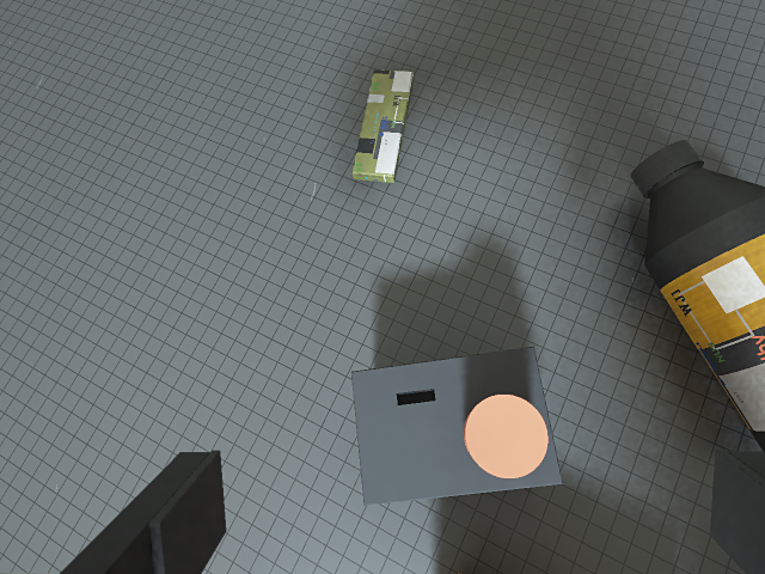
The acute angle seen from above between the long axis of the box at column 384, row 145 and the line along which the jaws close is 80°.
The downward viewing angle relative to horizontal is 72°.
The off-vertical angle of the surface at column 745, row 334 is 38°.
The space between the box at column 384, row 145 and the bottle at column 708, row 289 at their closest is 0.130m.
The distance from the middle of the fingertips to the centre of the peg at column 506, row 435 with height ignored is 0.020m.
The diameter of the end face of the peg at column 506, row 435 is 0.027m.
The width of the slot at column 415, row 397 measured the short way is 0.005m.
